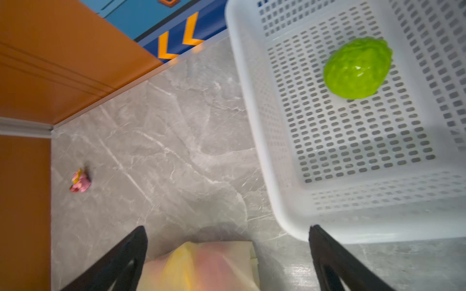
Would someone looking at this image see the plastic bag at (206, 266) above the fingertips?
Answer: No
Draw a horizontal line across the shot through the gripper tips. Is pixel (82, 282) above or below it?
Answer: Below
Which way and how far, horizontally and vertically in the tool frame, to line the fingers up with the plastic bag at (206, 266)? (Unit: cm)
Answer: Left: 3.4 centimetres, down: 21.2 centimetres
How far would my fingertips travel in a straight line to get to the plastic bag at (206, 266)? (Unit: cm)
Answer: ~23.5 centimetres
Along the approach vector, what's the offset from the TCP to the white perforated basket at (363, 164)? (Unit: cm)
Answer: ~14.8 centimetres
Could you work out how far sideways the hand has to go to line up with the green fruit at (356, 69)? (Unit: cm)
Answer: Right: 16.9 centimetres
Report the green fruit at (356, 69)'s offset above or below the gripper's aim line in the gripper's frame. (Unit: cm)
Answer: Up: 7.0 centimetres
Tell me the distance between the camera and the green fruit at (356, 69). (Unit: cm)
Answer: ~21.0 centimetres
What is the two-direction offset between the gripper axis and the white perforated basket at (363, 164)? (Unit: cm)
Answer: Right: 21.4 centimetres, down: 5.8 centimetres
